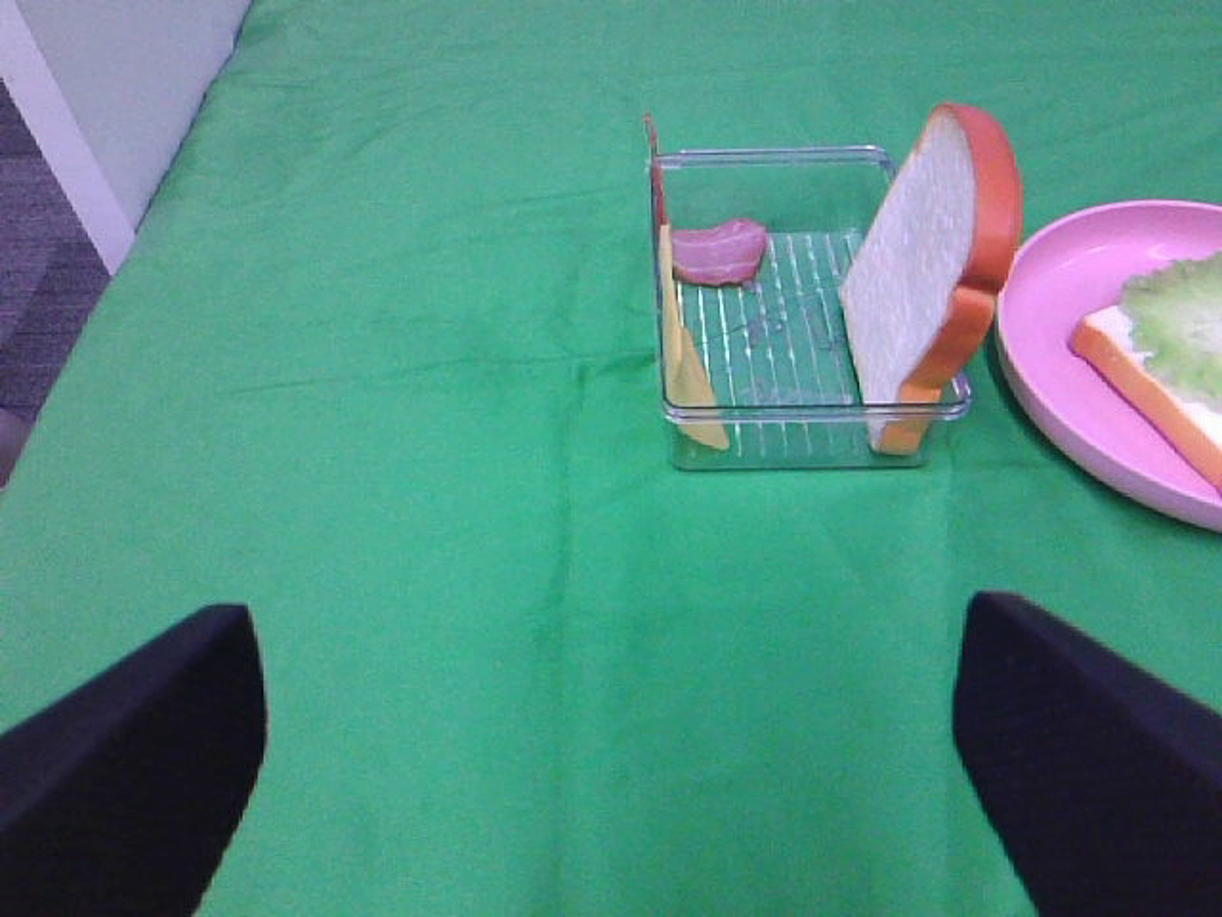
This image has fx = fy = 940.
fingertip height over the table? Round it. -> 24 centimetres
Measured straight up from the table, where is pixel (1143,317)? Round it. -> 3 centimetres
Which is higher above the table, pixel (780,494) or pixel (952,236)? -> pixel (952,236)
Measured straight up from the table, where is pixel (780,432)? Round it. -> 2 centimetres
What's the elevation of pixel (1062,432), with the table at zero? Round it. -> 2 centimetres
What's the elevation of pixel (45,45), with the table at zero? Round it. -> 10 centimetres
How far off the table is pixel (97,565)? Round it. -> 0 centimetres
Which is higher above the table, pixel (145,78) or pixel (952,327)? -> pixel (952,327)
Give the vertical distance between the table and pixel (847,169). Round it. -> 4 centimetres
